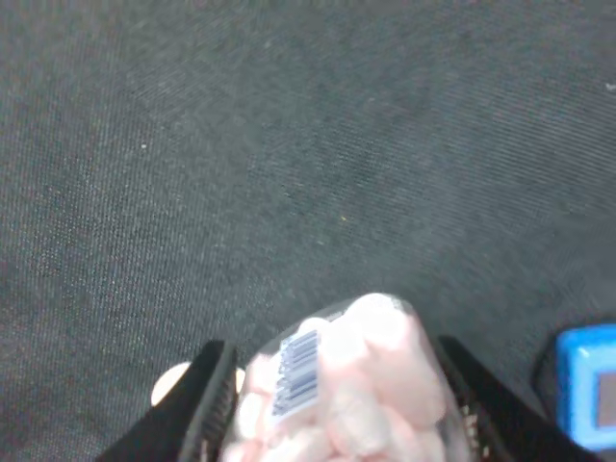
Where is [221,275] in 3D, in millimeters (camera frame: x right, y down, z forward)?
(-39, 19, 268)

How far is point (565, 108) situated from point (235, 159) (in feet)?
0.463

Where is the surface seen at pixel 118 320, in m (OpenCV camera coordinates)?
(-0.088, 0.040, 0.274)

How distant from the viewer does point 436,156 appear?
25.2 cm

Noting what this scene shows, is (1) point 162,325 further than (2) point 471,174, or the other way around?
(1) point 162,325

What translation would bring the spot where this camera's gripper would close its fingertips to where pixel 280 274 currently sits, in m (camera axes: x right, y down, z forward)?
(-0.016, -0.012, 0.147)

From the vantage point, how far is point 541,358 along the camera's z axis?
0.276 meters

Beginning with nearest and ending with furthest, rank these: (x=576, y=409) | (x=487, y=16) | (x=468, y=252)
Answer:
(x=576, y=409) < (x=487, y=16) < (x=468, y=252)

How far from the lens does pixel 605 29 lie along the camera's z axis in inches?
9.33

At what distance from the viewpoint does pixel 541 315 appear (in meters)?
0.269

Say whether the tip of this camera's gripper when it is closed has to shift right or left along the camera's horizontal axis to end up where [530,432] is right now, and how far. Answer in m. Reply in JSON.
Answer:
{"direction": "right", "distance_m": 0.036}

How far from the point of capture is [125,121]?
25.1cm

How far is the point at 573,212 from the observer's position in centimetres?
25.5

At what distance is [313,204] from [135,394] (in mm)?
170

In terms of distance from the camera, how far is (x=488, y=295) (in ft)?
0.874

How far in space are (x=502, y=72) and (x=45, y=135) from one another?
0.196m

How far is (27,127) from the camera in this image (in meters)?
0.252

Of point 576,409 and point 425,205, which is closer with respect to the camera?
point 576,409

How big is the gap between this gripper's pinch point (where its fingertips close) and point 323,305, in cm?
15.0

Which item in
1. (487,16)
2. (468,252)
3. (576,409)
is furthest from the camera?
(468,252)

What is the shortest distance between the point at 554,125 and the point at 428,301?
93mm

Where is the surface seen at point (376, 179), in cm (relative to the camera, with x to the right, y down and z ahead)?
(3.1, -2.4, 25.5)

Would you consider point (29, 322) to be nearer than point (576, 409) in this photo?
No

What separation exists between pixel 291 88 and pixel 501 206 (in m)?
0.105

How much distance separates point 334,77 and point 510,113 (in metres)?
0.076

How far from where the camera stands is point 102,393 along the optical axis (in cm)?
9.4

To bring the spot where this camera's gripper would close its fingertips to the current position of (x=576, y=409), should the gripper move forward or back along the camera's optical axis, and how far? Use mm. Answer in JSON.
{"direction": "back", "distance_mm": 30}
